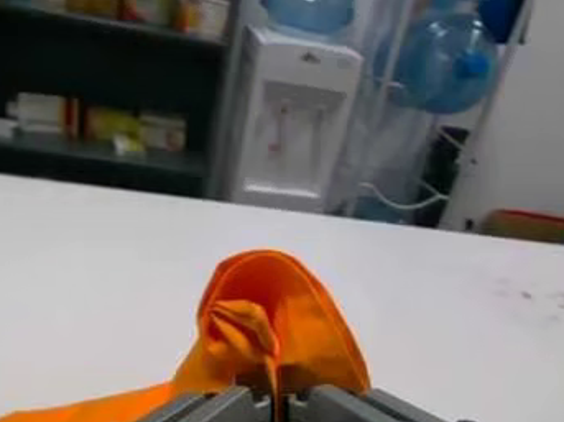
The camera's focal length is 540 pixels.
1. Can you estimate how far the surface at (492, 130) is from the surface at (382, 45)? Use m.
approx. 0.70 m
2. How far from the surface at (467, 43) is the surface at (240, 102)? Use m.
approx. 0.65 m
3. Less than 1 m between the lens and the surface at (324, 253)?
yep
